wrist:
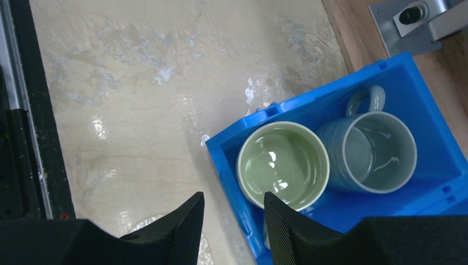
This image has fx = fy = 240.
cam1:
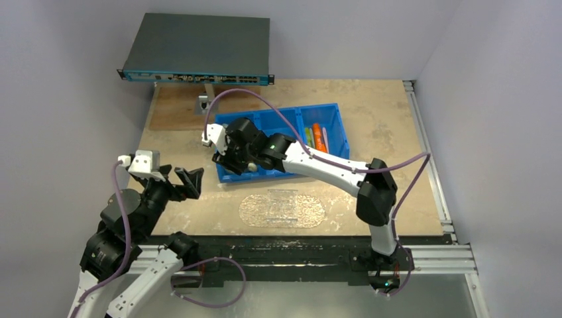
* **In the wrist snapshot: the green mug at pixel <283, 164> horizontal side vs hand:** right
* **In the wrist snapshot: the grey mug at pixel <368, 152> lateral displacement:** 171mm right
